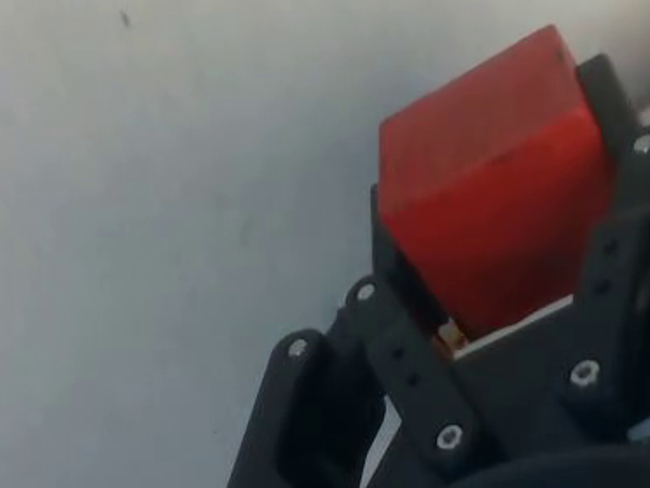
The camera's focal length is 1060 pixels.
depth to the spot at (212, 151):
37.2 centimeters
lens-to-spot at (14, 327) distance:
41.3 centimeters
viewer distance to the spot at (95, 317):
41.0 centimeters
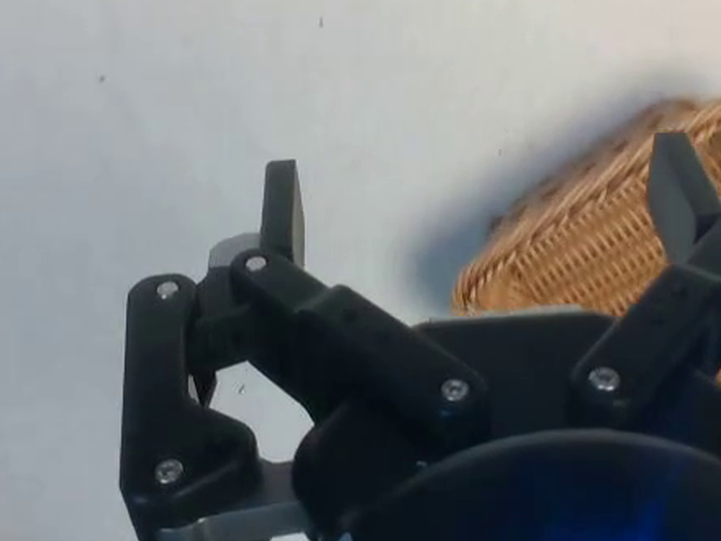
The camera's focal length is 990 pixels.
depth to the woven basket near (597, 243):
58.0 centimeters
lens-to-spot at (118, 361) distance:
62.3 centimeters
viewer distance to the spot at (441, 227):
57.8 centimeters
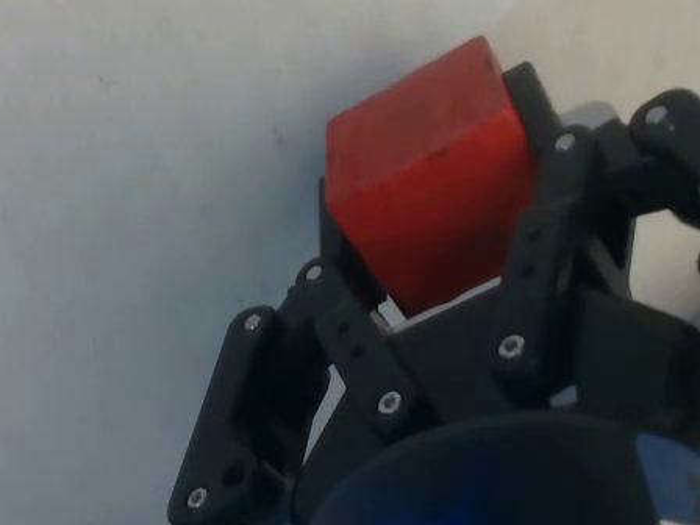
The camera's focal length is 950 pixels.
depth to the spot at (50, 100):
30.2 centimeters
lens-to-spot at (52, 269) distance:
33.5 centimeters
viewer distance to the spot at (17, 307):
34.2 centimeters
